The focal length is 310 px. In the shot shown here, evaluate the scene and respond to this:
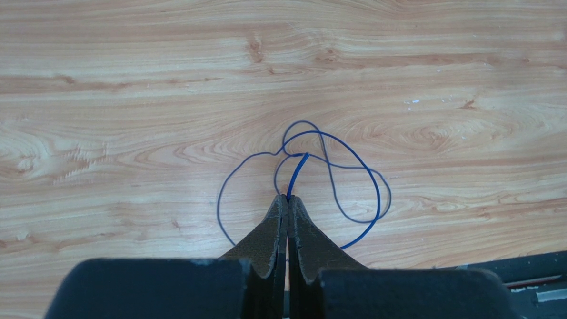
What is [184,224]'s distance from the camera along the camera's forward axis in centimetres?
34.4

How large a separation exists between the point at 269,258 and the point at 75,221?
0.34 meters

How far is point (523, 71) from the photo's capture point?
0.41m

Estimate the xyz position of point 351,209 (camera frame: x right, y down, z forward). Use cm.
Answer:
(8.2, 6.0, 36.8)

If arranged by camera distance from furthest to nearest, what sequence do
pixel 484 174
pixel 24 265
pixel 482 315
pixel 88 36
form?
1. pixel 484 174
2. pixel 88 36
3. pixel 24 265
4. pixel 482 315

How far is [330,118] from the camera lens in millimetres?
375

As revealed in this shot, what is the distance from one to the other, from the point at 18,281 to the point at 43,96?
0.644 ft

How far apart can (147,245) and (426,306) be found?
35.8cm

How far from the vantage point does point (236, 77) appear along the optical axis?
0.37 m

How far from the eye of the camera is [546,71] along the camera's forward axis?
417 mm

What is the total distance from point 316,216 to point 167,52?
257mm

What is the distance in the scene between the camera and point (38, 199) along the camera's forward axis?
0.33 metres

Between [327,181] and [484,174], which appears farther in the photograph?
[484,174]

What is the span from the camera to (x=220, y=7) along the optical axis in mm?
372

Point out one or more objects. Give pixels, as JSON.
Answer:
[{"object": "dark blue cable", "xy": [307, 152]}]

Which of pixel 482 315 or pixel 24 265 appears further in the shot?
pixel 24 265

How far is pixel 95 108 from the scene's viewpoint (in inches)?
13.58

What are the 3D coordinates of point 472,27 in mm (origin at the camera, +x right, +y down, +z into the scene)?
(253, -177, 409)
